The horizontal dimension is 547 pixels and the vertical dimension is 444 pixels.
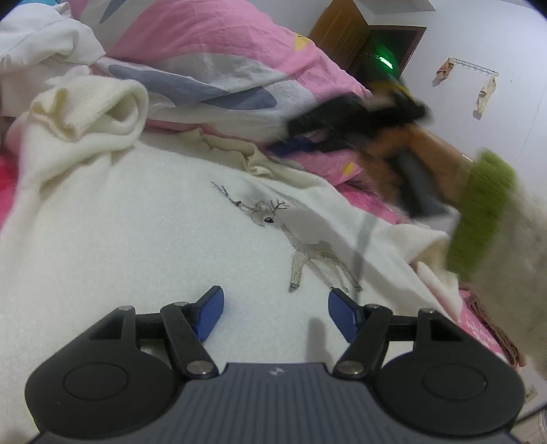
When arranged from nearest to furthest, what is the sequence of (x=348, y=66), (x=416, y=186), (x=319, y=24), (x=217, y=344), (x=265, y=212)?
(x=217, y=344)
(x=416, y=186)
(x=265, y=212)
(x=319, y=24)
(x=348, y=66)

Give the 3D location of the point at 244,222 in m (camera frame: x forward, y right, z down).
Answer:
(0.238, -0.028, -0.012)

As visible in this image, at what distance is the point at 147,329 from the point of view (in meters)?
0.085

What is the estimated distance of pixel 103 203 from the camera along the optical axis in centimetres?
15.4

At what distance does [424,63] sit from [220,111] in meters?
2.104

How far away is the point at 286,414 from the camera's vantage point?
0.148 ft

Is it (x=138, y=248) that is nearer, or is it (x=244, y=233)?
(x=138, y=248)

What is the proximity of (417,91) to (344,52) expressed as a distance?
0.960m

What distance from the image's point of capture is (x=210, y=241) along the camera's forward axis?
0.189 m

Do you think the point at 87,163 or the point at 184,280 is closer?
the point at 184,280

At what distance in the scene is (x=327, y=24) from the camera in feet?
5.550

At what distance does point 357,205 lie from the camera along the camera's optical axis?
59.4 centimetres

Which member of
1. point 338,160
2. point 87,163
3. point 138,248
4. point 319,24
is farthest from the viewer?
point 319,24

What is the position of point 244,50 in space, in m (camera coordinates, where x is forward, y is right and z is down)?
(0.287, -0.042, -0.257)

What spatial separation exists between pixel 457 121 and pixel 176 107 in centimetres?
174.1

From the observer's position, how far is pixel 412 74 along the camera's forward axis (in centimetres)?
156.0

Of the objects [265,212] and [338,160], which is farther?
[338,160]

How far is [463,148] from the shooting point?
4.003 feet

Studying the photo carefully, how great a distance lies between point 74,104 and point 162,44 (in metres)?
0.180

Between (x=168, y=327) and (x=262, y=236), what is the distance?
15.7cm

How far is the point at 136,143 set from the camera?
27.3 cm

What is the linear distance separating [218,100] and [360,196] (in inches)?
21.16

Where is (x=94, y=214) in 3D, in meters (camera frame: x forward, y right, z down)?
(0.140, -0.121, -0.014)
